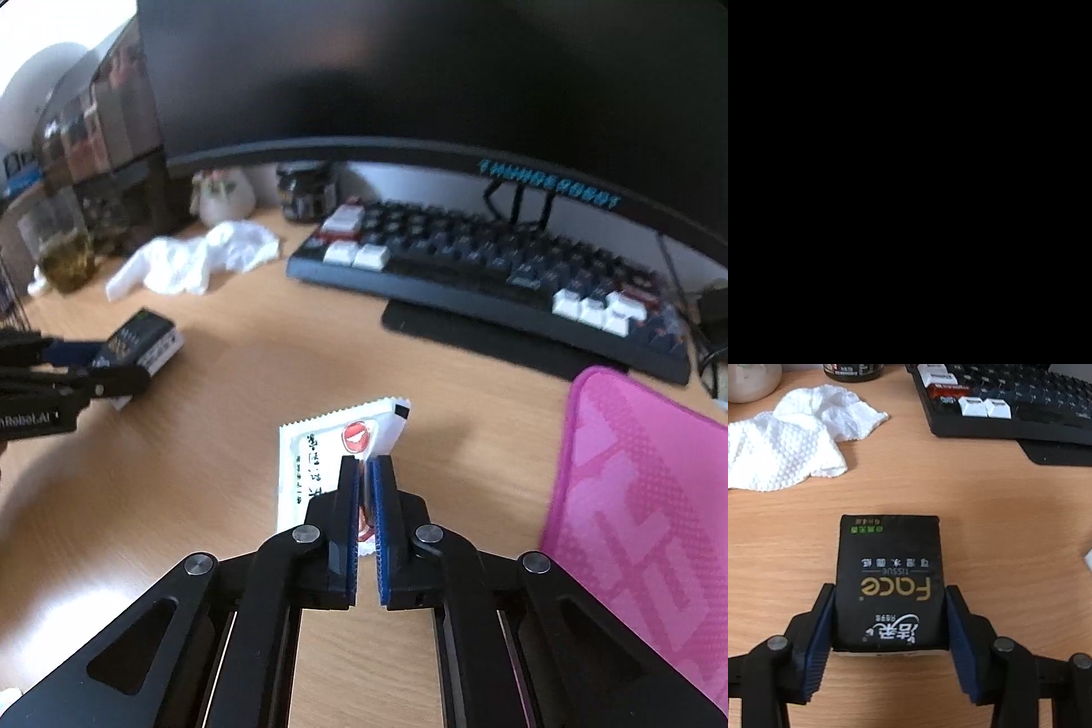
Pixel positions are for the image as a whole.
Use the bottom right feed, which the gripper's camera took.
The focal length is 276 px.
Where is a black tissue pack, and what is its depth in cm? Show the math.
Position in the image: (889, 567)
Opposite edges: (835, 584), (944, 582)
Span in the image = sqrt((944 - 835)^2 + (584 - 582)^2) = 109 px
Physical span: about 4.5 cm
Depth = focal length * physical span / span in the image = 276 * 4.5 / 109 = 11.4 cm
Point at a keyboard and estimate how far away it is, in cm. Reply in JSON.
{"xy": [1020, 402], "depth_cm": 21.2}
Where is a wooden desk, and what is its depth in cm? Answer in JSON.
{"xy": [756, 595], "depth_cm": 13.1}
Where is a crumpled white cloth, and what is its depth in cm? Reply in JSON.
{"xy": [774, 447], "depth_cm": 16.1}
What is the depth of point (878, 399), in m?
0.239
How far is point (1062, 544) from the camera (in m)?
0.159
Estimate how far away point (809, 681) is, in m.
0.069
